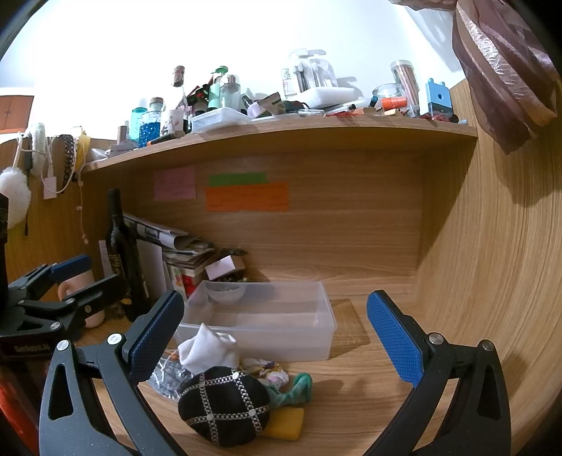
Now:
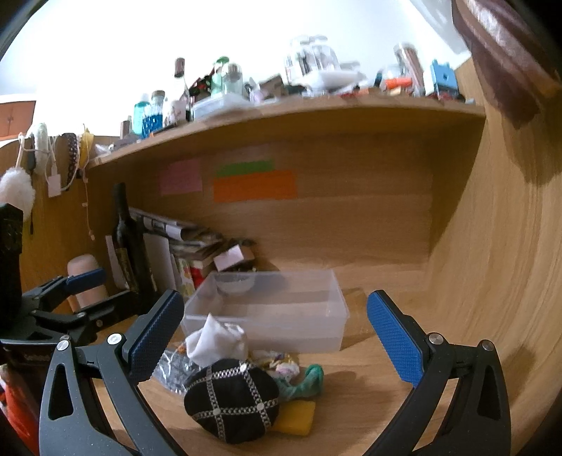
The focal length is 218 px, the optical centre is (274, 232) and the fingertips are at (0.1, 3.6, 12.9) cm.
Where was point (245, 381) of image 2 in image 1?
[238, 388]
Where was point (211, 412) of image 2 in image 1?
[204, 417]
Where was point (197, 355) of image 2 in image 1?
[190, 363]
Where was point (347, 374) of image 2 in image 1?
[334, 382]
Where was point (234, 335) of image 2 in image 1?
[226, 343]
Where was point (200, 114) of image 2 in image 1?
[197, 126]
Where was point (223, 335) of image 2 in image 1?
[215, 343]
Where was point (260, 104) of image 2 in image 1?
[257, 120]
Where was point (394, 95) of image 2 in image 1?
[389, 116]
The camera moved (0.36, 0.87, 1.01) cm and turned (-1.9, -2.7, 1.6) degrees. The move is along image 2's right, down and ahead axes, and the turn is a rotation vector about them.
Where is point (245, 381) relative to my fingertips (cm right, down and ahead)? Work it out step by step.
Same point in image 1: (238, 388)
Lens distortion: too large to triangulate
Depth: about 18.6 cm
Right of the camera: about -3.0 cm
Down from the camera: about 15.6 cm
From the fingertips = (right, down, depth) - fingertips = (-3.0, 15.6, 18.6) - (0.1, 3.6, 12.9) = (-3.1, 12.0, 5.7) cm
Would the fingertips close on that exact spot? no
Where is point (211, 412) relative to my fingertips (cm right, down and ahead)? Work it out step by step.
Same point in image 1: (204, 417)
Lens distortion: too large to triangulate
Depth: about 15.6 cm
Right of the camera: about -6.4 cm
Down from the camera: about 18.3 cm
From the fingertips = (right, down, depth) - fingertips = (-6.4, 18.3, 15.6) - (0.1, 3.6, 12.9) = (-6.5, 14.7, 2.7) cm
Would the fingertips close on that exact spot? no
